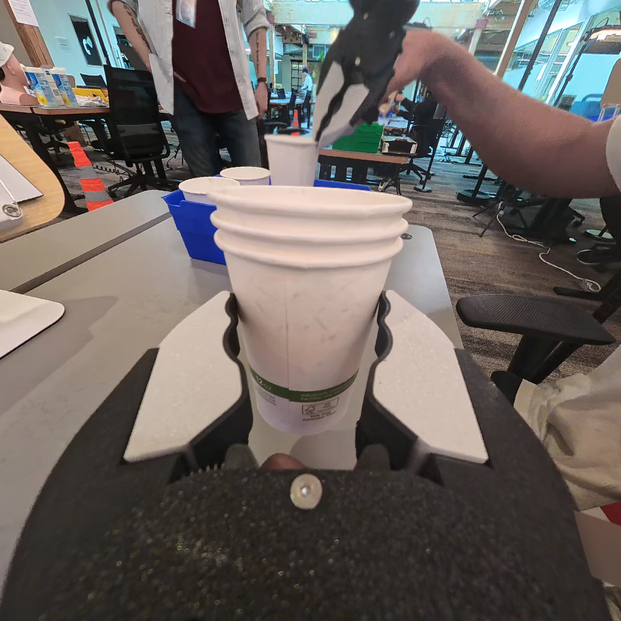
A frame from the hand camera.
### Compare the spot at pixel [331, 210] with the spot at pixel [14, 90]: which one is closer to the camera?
The spot at pixel [331, 210].

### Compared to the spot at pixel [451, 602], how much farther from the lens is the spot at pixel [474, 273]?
188.5 cm.

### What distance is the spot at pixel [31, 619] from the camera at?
3.8 cm.

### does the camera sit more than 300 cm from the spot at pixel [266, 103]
No.

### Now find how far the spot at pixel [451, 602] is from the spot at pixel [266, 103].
178.5 cm.

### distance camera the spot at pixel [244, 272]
10.1 cm.

